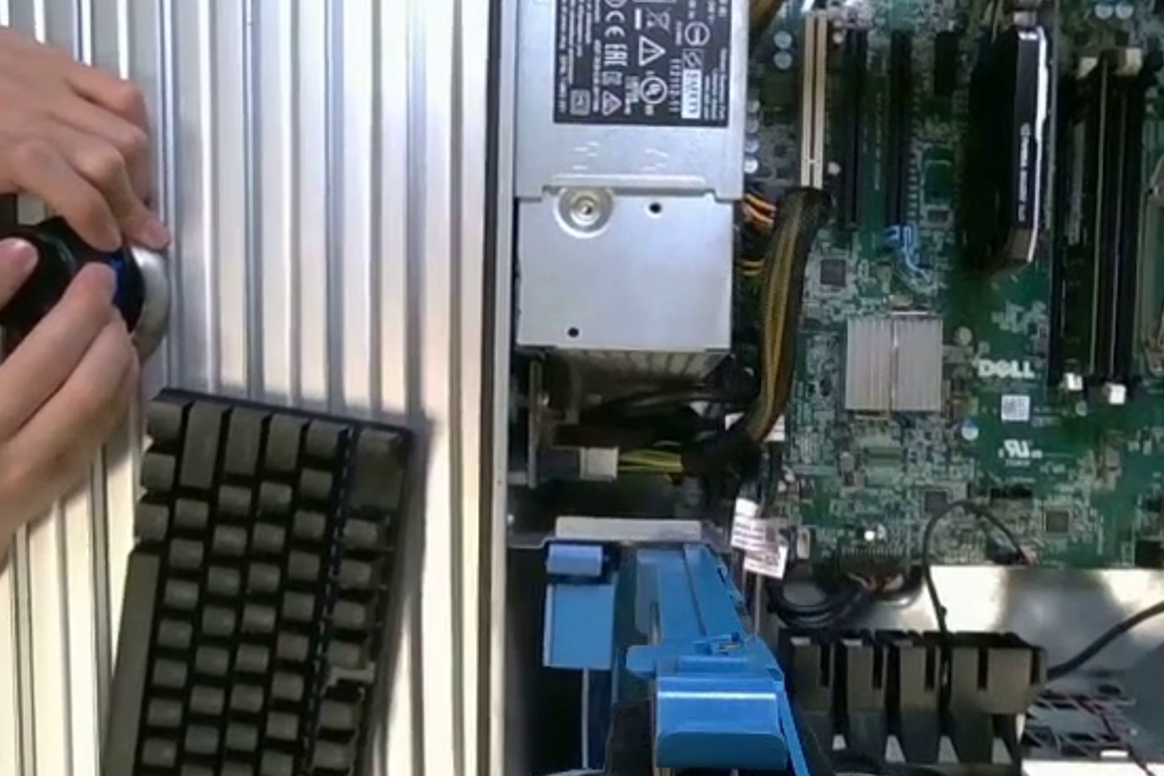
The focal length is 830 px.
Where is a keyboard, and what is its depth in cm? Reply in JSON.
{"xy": [270, 511], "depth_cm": 38.7}
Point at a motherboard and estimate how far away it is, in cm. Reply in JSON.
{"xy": [1034, 370], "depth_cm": 39.0}
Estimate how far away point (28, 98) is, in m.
0.368
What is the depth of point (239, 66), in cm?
40.9
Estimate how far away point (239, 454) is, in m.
0.384
